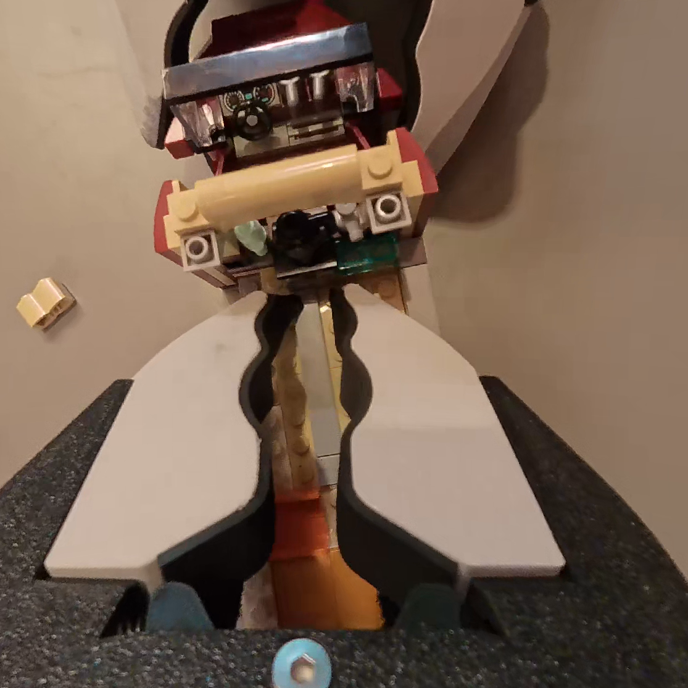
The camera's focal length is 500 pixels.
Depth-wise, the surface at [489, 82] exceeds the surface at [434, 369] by 28 millimetres.
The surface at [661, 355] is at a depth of 160 millimetres.
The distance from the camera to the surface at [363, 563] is 75 millimetres.
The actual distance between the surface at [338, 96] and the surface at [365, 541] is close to 104 millimetres.
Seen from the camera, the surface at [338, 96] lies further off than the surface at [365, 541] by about 51 millimetres.
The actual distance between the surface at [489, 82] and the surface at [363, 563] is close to 116 millimetres.
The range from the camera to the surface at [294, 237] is 116 millimetres.
